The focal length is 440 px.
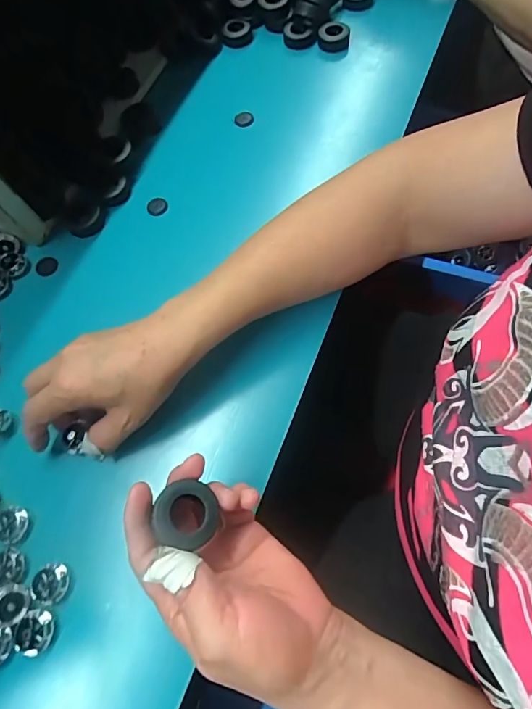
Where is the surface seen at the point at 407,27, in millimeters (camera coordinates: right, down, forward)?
(187, -434, 537)

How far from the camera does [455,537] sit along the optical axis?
27.5 cm

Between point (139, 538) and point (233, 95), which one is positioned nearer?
point (139, 538)

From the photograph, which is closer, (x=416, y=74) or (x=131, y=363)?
(x=131, y=363)

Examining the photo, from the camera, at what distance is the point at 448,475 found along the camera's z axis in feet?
0.963

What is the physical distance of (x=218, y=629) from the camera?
227 mm

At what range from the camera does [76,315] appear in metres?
0.452

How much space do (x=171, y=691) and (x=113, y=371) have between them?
0.677 ft

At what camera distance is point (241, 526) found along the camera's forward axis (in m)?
0.291

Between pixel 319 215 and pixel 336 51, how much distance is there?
1.135 ft

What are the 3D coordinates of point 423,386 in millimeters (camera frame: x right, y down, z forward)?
(190, 34, 528)

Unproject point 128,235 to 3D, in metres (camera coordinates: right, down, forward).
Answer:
(-0.149, -0.132, 0.468)

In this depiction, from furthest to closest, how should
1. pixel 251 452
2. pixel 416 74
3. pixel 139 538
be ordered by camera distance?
pixel 416 74 → pixel 251 452 → pixel 139 538

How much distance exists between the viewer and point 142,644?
0.308 metres

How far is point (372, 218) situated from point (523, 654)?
0.249m

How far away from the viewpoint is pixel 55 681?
1.007 ft

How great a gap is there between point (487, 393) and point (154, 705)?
283 millimetres

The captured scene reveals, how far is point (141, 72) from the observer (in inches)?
20.28

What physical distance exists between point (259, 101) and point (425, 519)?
45.7 centimetres

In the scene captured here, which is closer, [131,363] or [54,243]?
[131,363]

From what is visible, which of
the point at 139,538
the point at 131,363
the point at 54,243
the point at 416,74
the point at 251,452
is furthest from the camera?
the point at 416,74

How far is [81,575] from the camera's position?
1.075 ft

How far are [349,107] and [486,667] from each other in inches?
19.61
